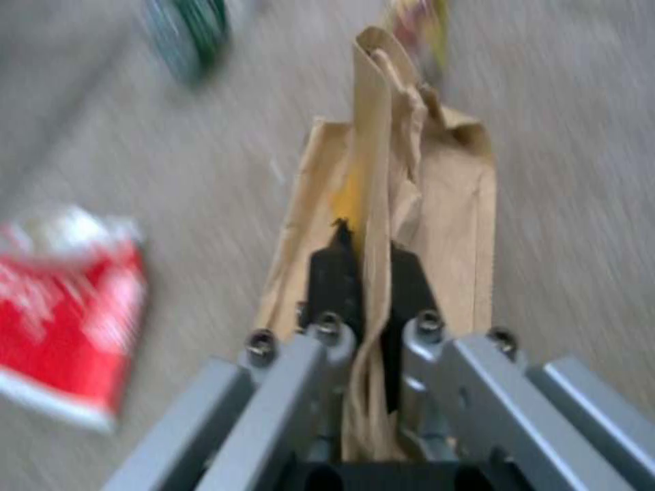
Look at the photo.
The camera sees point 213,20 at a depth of thirty-three centimetres.
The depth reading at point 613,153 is twenty-four centimetres.
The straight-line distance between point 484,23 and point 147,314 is thirty-six centimetres.
